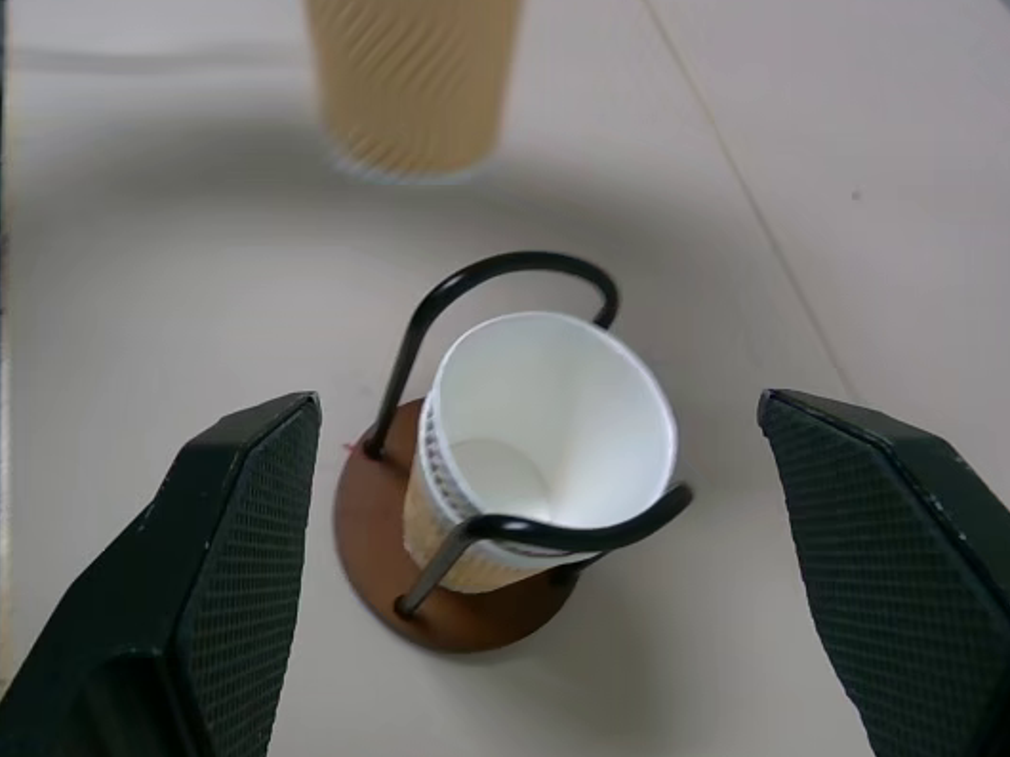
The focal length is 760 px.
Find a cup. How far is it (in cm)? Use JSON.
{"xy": [549, 424], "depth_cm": 26.9}
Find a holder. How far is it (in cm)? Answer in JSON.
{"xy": [370, 538], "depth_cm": 29.5}
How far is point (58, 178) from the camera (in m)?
0.348
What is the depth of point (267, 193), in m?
0.369
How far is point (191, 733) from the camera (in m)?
0.061
